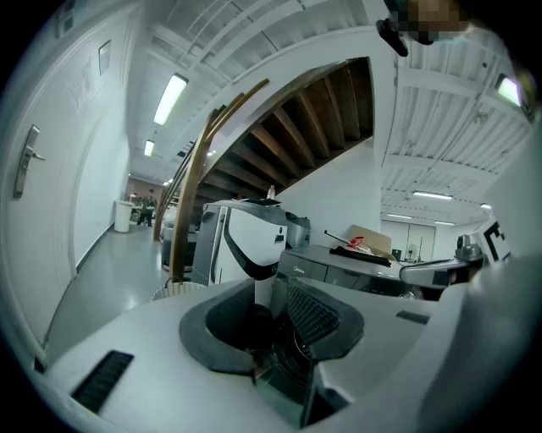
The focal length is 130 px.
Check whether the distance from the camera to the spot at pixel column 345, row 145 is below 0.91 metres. No
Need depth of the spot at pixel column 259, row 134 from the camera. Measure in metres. 1.15
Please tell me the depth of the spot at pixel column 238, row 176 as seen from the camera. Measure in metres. 1.58
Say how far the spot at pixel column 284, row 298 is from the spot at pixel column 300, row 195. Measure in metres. 1.73
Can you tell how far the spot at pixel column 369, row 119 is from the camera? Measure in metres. 1.24
